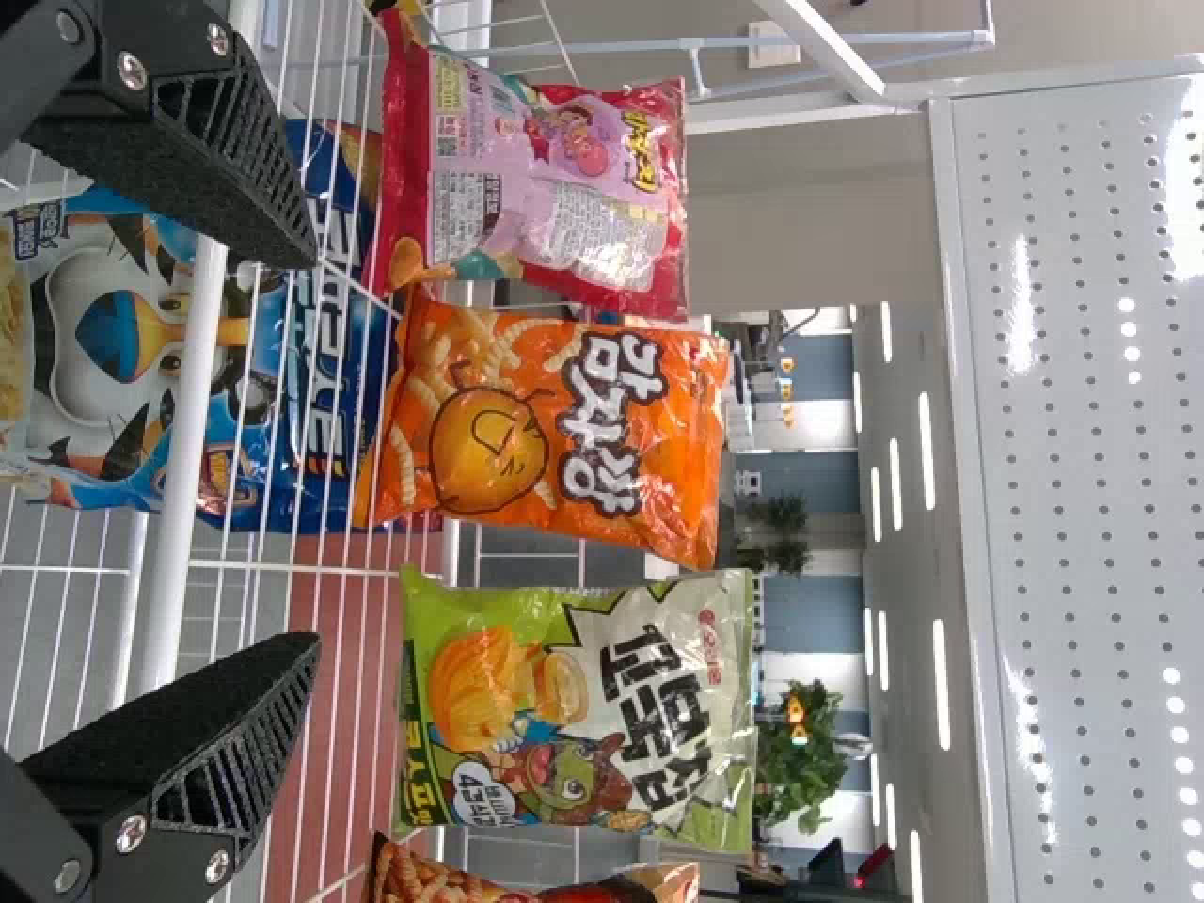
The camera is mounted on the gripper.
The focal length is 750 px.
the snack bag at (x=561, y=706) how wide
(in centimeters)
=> Something like 13.7 centimeters.
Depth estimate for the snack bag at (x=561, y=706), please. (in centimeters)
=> Close to 43.2 centimeters.
